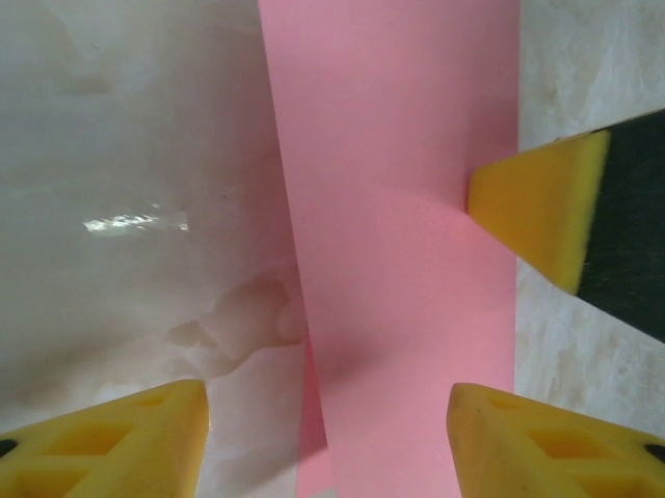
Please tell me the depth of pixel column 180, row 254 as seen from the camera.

About 115 mm from the camera.

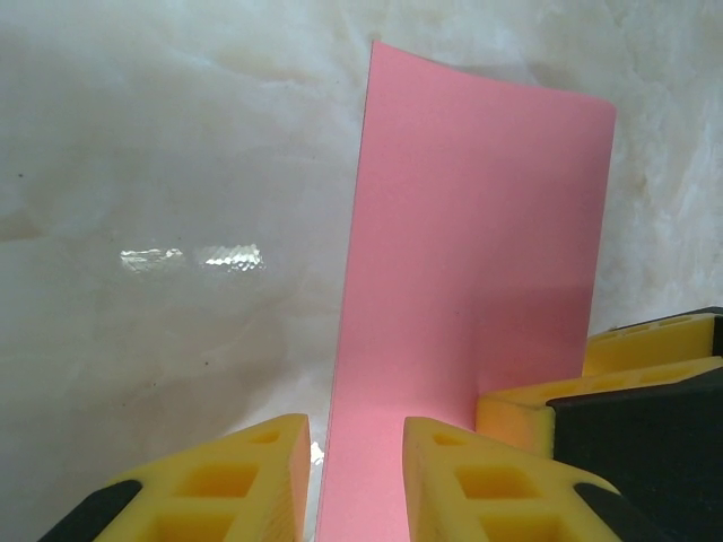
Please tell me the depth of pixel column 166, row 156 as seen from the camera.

About 86 mm from the camera.

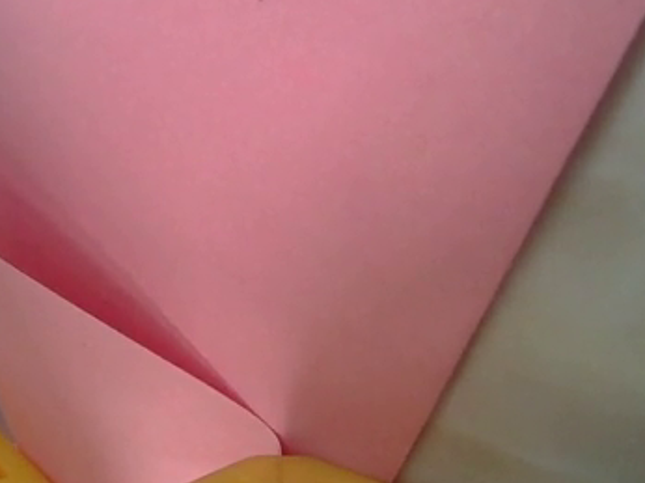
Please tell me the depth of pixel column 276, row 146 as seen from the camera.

About 78 mm from the camera.

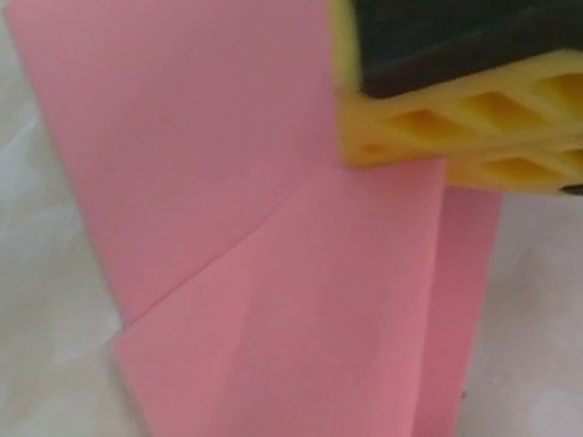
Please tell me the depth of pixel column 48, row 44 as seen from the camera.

About 173 mm from the camera.

